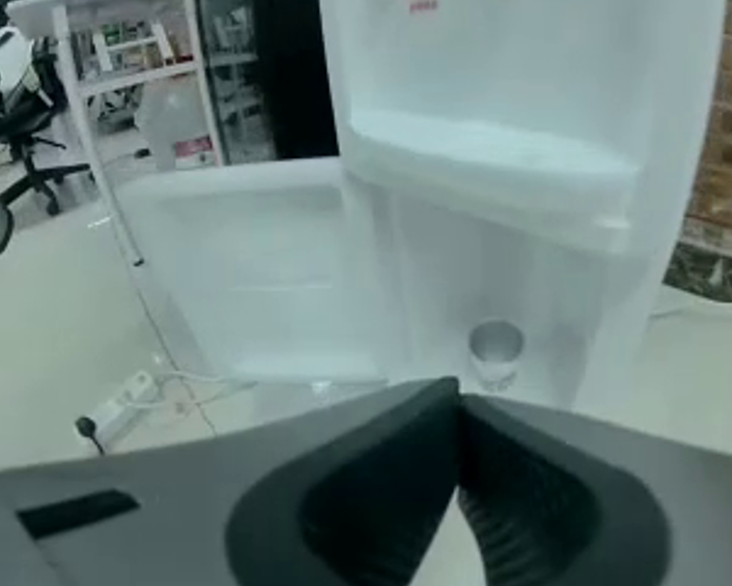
The distance from the camera to the surface at (574, 45) comes out to 6.0 in.
As for the surface at (640, 416) and the surface at (372, 25), the farther away is the surface at (640, 416).
The surface at (494, 362) has a depth from the camera of 17.0 in.
Between the surface at (523, 159) and the surface at (525, 387), the one closer to the camera is the surface at (523, 159).
The distance between the lens and the surface at (459, 96) is 9.1 in.
